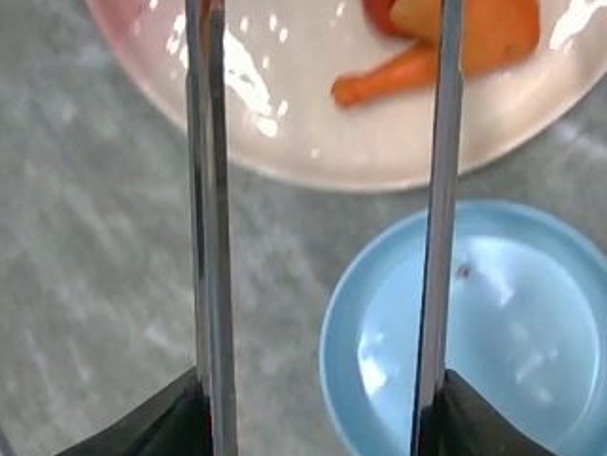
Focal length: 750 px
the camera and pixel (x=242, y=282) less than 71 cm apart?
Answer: Yes.
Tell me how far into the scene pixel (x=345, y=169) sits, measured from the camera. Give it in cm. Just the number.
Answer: 27.5
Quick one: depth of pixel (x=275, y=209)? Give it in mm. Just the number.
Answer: 297
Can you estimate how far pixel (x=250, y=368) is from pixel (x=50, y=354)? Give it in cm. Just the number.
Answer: 9.2
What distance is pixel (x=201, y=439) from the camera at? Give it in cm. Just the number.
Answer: 12.9
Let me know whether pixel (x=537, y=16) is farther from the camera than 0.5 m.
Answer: No.
